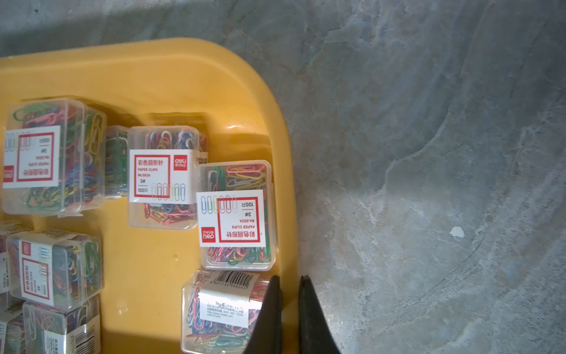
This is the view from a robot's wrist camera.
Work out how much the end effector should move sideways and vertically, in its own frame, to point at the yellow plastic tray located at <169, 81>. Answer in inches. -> left 2.8 inches, up 3.2 inches
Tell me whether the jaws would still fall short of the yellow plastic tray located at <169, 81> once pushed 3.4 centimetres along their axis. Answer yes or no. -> yes
